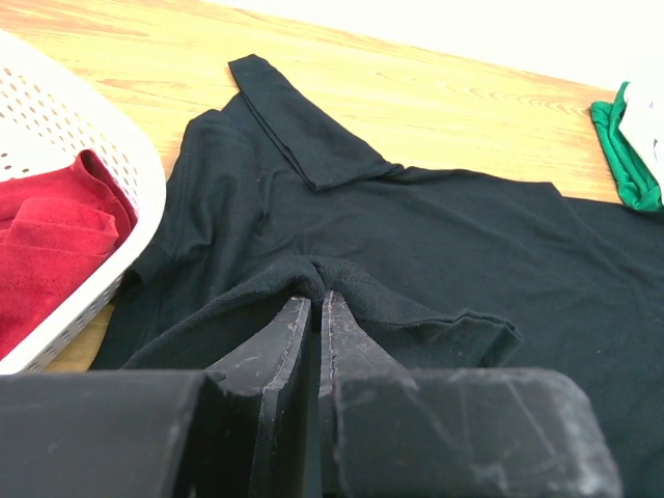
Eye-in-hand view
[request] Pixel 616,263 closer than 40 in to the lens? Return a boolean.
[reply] True
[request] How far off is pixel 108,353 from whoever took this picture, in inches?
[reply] Close to 10.9 in.
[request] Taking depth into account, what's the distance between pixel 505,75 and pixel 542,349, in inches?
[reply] Best guess: 14.7 in.
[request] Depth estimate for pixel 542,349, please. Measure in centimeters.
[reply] Maybe 37.1 cm.
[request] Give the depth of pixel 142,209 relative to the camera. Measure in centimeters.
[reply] The camera is 25.0 cm from pixel 142,209.
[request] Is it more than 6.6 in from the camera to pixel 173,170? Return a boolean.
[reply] True
